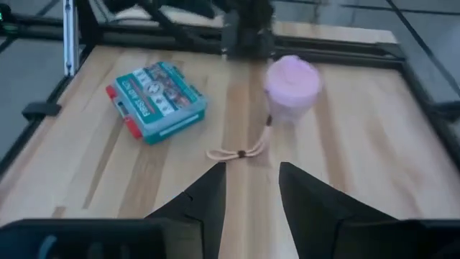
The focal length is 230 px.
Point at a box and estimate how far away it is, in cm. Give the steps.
Location: (155, 100)
Endpoints: (123, 117), (189, 83)
Size in the image = √((189 − 123)² + (117 − 83)²) = 74 px
Physical size ≈ 12.6 cm
Depth = focal length × physical size ÷ size in the image = 230 × 12.6 ÷ 74 = 39.2 cm
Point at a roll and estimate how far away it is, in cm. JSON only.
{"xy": [292, 85], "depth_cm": 37.8}
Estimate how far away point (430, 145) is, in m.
0.43
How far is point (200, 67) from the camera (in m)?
0.53
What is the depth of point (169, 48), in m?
0.56
